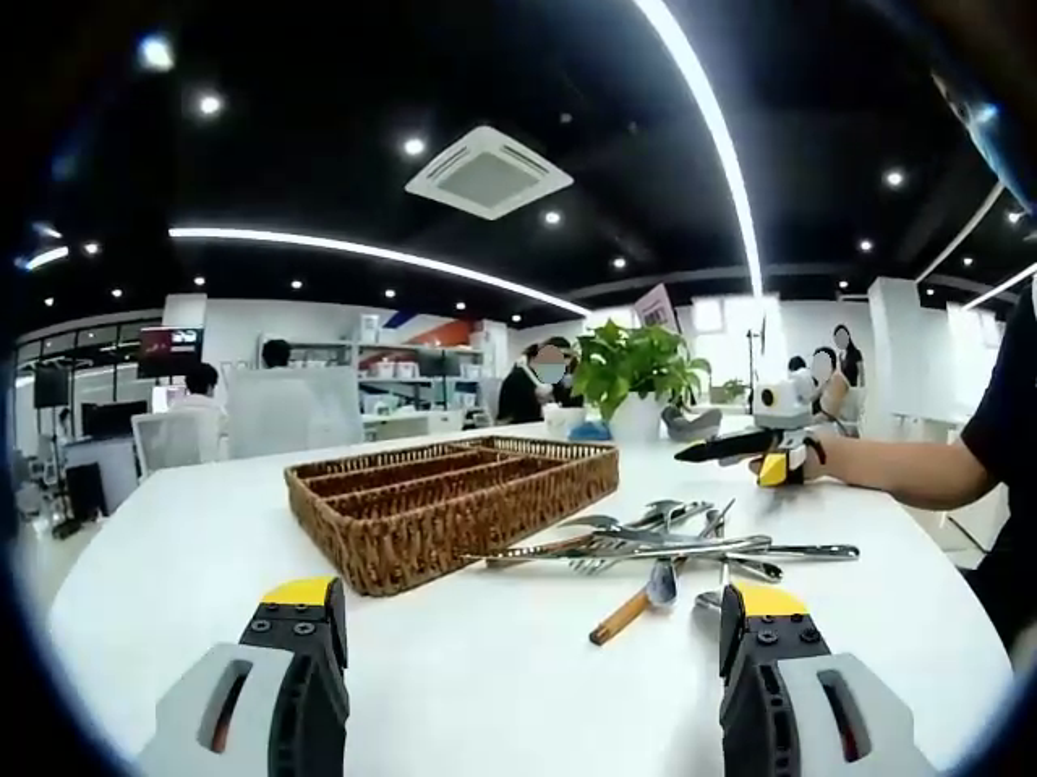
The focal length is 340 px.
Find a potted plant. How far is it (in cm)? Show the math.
Location: (635, 371)
Edges: (590, 334), (665, 404)
Span in the image = sqrt((665 - 590)^2 + (404 - 334)^2) = 103 px
Real span: about 25.3 cm
Depth = focal length * real span / span in the image = 340 * 25.3 / 103 = 83.5 cm
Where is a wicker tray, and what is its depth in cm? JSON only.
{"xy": [401, 502], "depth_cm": 28.3}
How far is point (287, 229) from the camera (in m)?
2.191
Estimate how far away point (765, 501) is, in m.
0.318
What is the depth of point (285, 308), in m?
3.357
